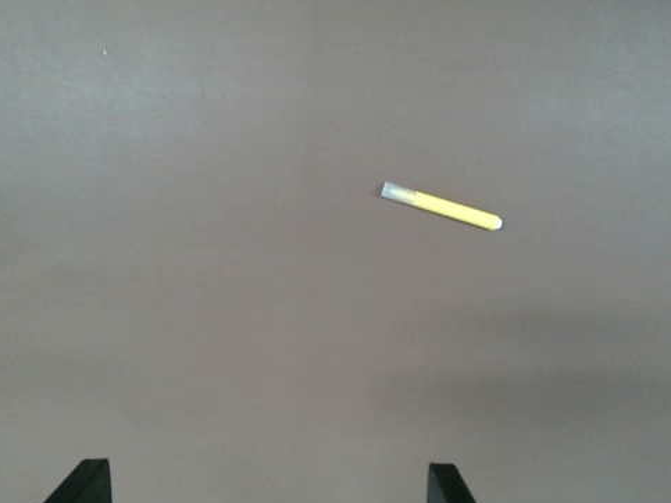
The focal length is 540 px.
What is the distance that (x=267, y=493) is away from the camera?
63.6cm

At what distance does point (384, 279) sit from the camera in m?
0.60

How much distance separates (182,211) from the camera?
587 mm

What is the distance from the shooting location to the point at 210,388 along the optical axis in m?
0.62

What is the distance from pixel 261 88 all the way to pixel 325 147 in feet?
0.30

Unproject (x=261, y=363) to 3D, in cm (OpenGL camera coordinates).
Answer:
(-8.5, -12.9, -61.2)

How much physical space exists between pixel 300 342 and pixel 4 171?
0.38 meters

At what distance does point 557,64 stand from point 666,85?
11.3 cm

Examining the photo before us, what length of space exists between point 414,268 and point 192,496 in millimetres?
387

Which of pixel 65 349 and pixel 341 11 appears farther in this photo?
pixel 65 349

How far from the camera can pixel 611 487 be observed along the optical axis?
637mm

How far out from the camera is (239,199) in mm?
586

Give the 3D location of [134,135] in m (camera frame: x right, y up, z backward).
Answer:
(-0.217, 0.125, -0.575)

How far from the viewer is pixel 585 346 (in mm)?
612

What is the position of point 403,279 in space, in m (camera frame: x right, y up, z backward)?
(0.075, -0.032, -0.599)

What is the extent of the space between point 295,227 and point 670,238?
0.41 meters

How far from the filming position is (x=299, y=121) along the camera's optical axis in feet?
1.89

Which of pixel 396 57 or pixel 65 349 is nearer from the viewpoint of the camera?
pixel 396 57

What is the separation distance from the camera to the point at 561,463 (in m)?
0.63

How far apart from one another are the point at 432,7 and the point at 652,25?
0.726ft
